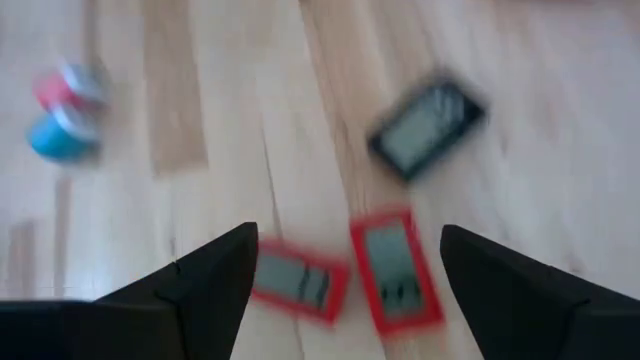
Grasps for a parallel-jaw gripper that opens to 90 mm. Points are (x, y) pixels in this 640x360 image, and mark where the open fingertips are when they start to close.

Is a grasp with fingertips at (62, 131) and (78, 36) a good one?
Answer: No

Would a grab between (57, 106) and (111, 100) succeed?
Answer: Yes

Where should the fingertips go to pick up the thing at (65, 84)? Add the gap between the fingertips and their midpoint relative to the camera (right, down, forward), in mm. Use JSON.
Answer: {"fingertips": [[54, 167], [107, 66]], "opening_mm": 90, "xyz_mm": [-189, -52, 255]}

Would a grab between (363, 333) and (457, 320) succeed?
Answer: Yes

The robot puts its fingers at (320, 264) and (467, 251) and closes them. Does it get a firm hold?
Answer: No

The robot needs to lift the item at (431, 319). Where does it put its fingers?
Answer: [[332, 232], [465, 316]]

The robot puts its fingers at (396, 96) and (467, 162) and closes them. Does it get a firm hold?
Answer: Yes

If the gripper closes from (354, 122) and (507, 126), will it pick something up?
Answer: Yes

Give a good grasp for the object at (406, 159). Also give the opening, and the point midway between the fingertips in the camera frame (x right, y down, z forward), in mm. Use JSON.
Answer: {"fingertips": [[387, 101], [465, 169]], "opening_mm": 62, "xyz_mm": [61, -28, 190]}

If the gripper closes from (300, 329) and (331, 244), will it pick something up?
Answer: Yes

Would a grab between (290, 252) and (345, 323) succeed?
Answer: No

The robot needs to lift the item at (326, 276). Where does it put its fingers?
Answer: [[291, 331], [316, 235]]

